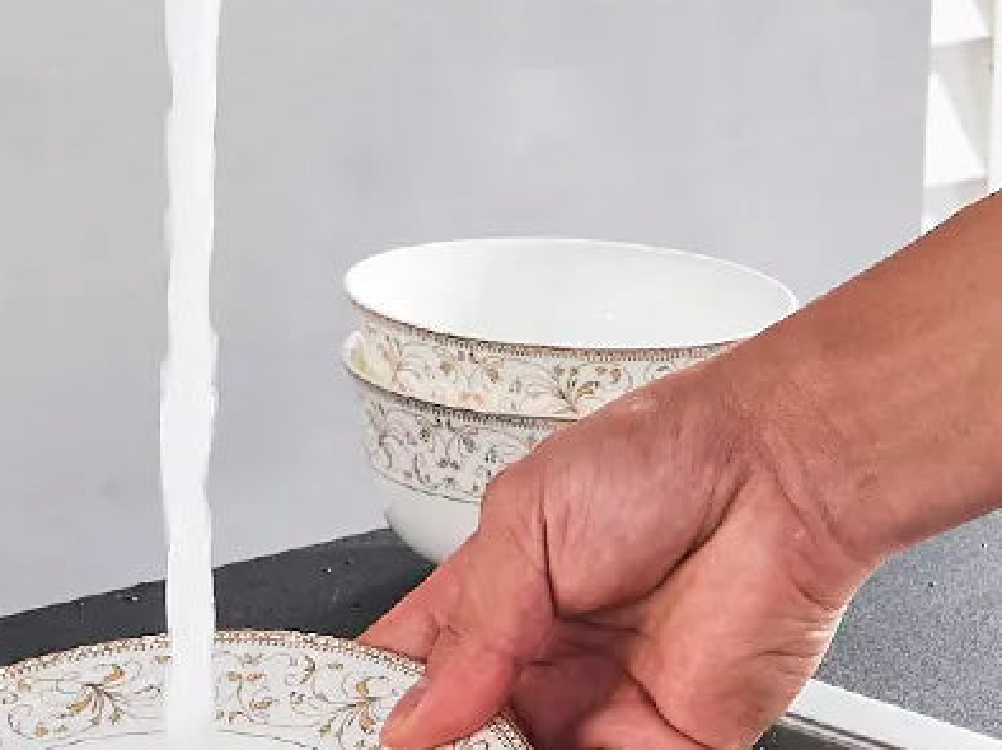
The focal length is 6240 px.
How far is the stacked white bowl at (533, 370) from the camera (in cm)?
168.3
